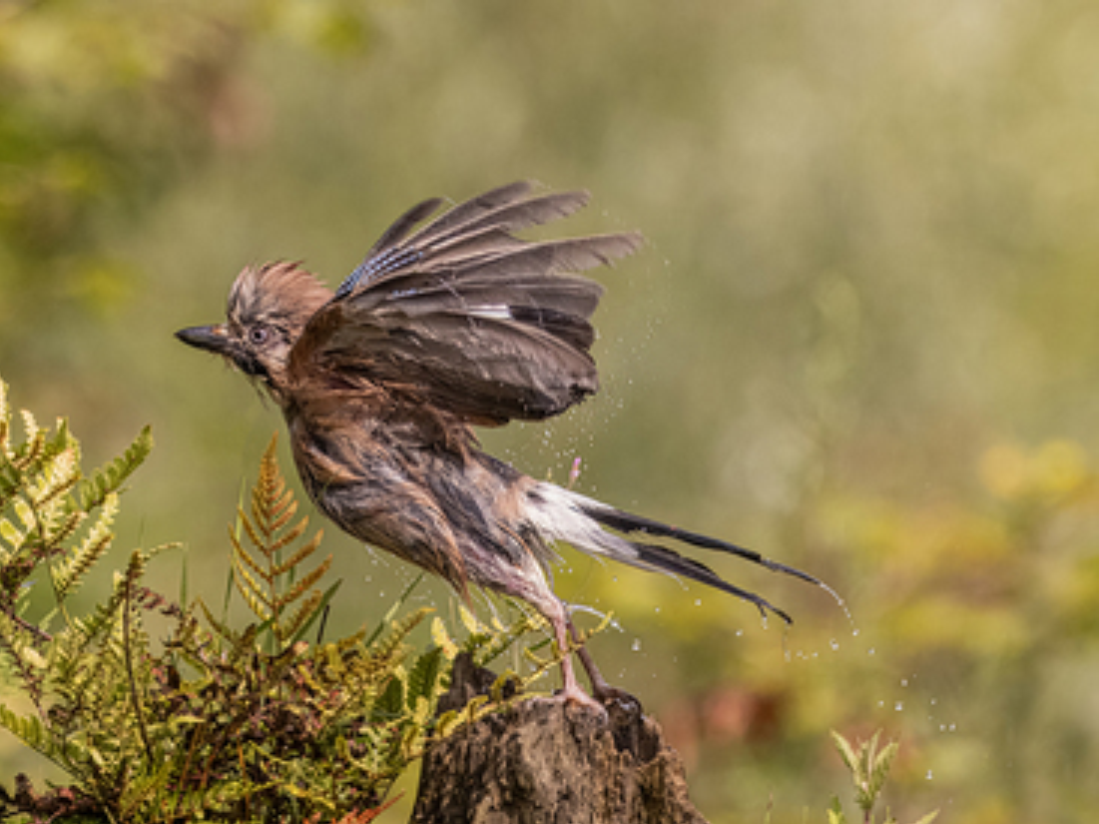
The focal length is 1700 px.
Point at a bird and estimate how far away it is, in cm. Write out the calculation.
Pixel: (441, 388)
Edges: (291, 262), (765, 615)
Apparent size = sqrt((765 - 291)**2 + (615 - 262)**2) = 591 px
Real size ~ 25.0 cm
Distance from the camera = focal length * real size / apparent size = 1700 * 25.0 / 591 = 71.9 cm
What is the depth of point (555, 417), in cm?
73.1
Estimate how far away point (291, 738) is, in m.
0.620
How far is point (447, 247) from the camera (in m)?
0.691
